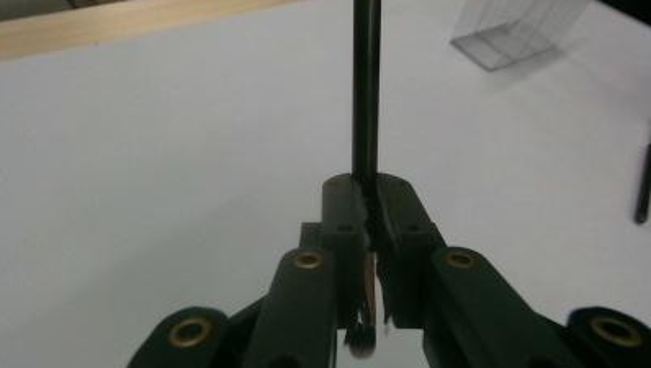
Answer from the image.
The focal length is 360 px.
Q: Could you tell me how far apart the spot at x=270, y=257 and the spot at x=156, y=56 really are, in inches? No need to be exact.
A: 8in
Q: Could you tell me how far apart the spot at x=305, y=131 and the spot at x=36, y=344 really are, in inches? No need to be exact.
A: 7in
Q: Could you tell me how far apart the spot at x=161, y=143 and the spot at x=233, y=161 really are, in inches? No need to be exact.
A: 2in
Q: Which is the closer of the two, the spot at x=270, y=257 or the spot at x=161, y=143?
A: the spot at x=270, y=257
Q: How much further from the lens than the spot at x=36, y=344 is the spot at x=156, y=56, in inches? No need to be exact.
A: 5in
Q: From this vantage point, how far off is the spot at x=547, y=5, in inches? No need to be exact.
A: 12in
